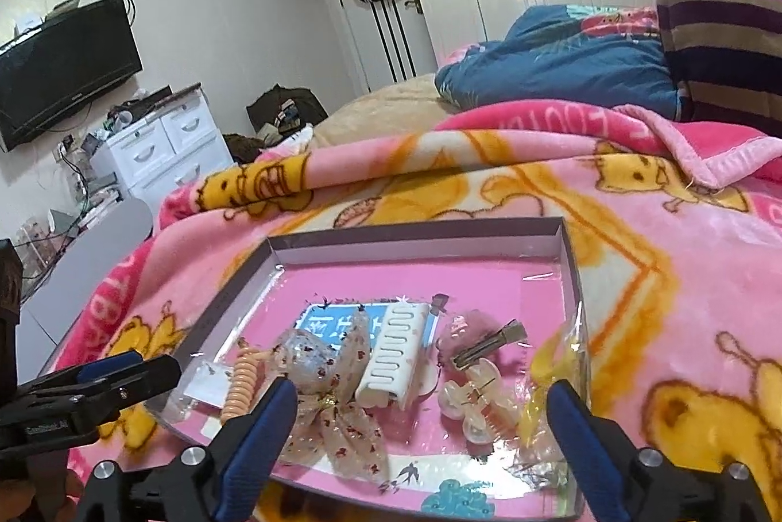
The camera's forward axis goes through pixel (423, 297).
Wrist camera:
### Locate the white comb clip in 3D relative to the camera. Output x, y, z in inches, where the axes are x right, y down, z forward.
[-0.6, 1.5, 7.7]

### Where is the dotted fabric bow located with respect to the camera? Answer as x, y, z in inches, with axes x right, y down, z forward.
[-1.9, 2.5, 7.7]

